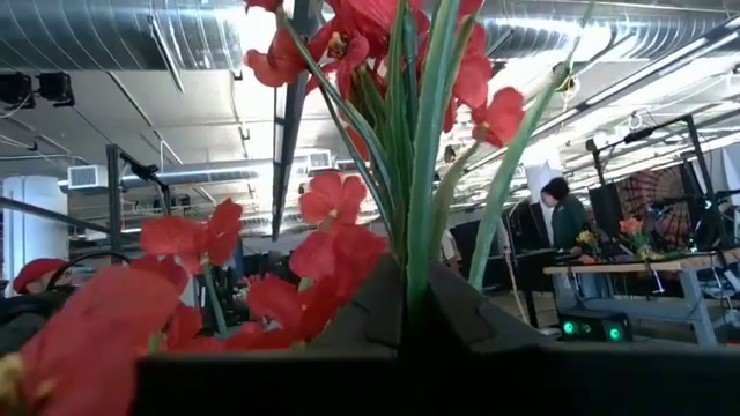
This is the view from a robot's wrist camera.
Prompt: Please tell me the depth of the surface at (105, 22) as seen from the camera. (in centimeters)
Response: Roughly 205.4 cm

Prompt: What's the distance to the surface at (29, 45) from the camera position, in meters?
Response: Roughly 2.094 m

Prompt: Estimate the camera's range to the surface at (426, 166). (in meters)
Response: Roughly 0.095 m

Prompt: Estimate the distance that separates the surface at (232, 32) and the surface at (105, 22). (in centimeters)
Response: Roughly 66.5 cm

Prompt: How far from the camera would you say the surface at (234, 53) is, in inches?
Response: Roughly 92.6 in

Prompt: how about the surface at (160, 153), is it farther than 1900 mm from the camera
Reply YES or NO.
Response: YES

